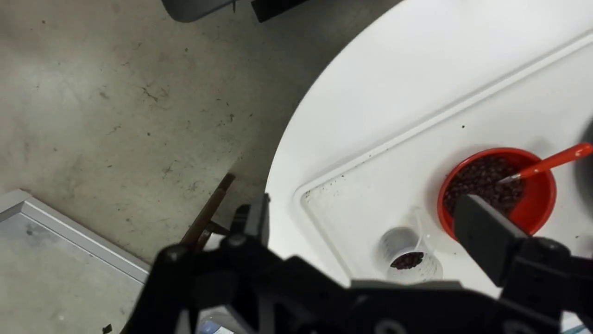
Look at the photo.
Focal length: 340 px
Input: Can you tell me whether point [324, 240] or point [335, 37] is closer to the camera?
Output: Point [324, 240]
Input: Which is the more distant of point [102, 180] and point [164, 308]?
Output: Point [102, 180]
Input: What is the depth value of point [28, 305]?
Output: About 173.7 cm
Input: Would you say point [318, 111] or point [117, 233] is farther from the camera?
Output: Point [117, 233]
